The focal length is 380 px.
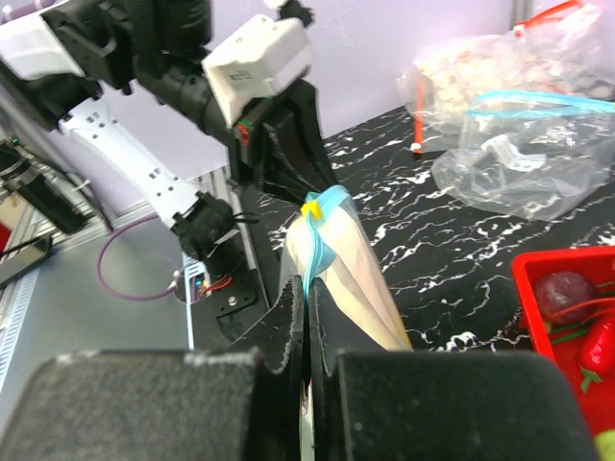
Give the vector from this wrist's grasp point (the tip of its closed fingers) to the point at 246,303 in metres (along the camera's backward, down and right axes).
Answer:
(-0.434, 0.087, -0.099)

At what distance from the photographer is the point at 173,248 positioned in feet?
2.403

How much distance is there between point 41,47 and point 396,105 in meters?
0.672

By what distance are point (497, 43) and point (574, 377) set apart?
608 millimetres

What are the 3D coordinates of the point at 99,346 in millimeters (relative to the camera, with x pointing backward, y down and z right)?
(-619, 185, -352)

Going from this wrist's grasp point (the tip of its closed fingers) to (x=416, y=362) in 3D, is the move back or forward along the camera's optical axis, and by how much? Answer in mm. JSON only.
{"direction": "back", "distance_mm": 116}

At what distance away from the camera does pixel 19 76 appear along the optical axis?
0.431 m

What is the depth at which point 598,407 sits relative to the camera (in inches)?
14.77

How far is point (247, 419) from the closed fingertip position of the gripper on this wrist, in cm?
11.6

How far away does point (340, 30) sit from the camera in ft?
2.430

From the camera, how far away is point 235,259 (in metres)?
0.622

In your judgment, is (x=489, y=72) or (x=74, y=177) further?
(x=74, y=177)

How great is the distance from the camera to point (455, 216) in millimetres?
593

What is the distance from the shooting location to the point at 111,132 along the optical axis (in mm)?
500

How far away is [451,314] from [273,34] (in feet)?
1.353

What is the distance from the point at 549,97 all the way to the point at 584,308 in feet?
1.144

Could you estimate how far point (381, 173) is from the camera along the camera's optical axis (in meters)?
0.711

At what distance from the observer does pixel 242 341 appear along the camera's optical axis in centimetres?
8.4

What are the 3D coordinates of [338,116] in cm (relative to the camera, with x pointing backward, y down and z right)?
(-85.7, -26.9, 6.2)

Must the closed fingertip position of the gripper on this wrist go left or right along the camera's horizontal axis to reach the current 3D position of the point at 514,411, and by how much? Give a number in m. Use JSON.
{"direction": "right", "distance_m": 0.018}

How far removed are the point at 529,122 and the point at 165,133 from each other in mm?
679

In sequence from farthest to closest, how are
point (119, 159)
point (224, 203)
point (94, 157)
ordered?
point (94, 157) > point (224, 203) > point (119, 159)

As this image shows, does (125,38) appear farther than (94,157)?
No

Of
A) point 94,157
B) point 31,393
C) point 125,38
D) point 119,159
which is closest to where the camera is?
point 31,393

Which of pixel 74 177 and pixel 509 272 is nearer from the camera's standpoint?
pixel 509 272

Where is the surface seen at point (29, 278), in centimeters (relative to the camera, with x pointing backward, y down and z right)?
(-80.3, 9.4, -60.9)

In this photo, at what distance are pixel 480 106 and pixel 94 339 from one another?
0.762 m
